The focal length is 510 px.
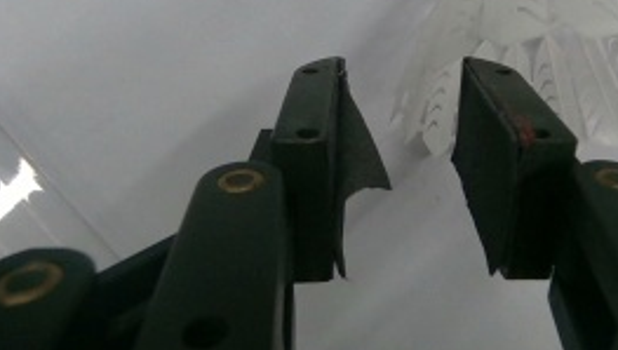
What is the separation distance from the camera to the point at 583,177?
0.074 meters

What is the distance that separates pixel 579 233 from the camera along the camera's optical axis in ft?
0.236

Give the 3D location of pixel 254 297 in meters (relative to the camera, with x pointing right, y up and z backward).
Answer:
(-0.006, -0.014, -0.061)

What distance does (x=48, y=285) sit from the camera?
0.209 ft

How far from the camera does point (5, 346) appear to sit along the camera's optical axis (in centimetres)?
5.7

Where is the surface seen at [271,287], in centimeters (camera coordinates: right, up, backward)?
(-0.4, -1.3, -6.2)

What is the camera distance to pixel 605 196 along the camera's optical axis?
0.071 m

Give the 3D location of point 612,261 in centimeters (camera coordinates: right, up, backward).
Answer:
(3.9, -1.1, -6.2)

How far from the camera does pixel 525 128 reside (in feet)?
0.262

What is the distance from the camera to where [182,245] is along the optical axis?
0.069m

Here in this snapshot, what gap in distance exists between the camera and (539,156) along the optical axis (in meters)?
0.076

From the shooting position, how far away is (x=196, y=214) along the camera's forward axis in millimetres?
74
